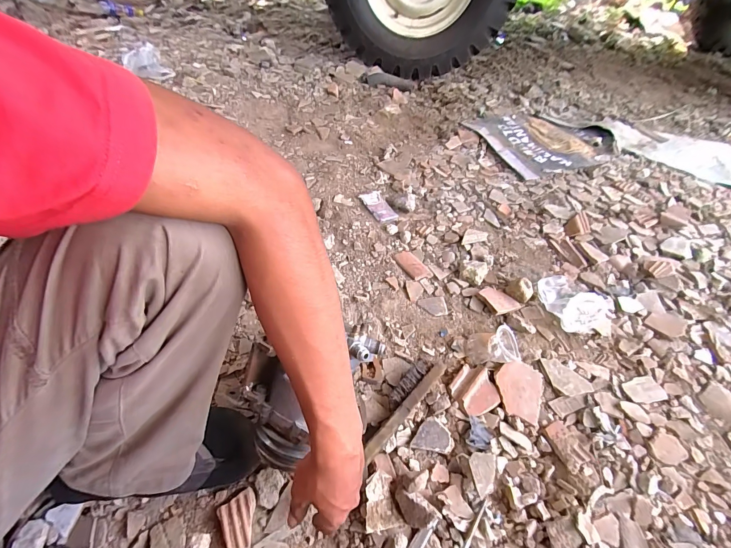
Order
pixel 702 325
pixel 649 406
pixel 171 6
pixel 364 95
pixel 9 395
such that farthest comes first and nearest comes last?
1. pixel 171 6
2. pixel 364 95
3. pixel 702 325
4. pixel 649 406
5. pixel 9 395

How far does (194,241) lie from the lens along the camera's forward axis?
0.223 m

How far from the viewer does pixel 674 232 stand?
950 millimetres

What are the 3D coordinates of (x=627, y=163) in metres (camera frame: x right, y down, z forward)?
(0.907, -0.383, 1.182)

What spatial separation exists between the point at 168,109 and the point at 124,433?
11.89 inches

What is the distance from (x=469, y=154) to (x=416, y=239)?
1.566 feet

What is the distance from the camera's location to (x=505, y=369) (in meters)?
0.642

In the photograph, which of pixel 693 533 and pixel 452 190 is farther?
pixel 452 190

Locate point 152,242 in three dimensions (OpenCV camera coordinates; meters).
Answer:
(-0.129, -0.019, 0.206)

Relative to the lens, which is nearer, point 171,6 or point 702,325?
point 702,325

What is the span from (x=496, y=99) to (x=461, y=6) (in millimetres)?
377

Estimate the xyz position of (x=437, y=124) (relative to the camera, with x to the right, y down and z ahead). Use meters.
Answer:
(0.275, -0.574, 1.306)

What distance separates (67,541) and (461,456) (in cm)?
56.4

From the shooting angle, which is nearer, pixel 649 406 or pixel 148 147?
pixel 148 147

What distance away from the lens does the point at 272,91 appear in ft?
4.358

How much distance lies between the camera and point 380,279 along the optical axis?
769 millimetres

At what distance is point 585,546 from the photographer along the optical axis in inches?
18.98

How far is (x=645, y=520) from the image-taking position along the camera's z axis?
51.5cm

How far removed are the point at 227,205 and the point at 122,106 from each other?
0.069 m

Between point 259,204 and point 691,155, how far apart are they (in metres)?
1.719

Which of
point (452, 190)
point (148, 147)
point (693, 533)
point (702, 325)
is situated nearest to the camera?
point (148, 147)

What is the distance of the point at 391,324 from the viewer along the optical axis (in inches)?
27.66

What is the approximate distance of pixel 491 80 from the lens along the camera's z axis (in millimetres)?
1624
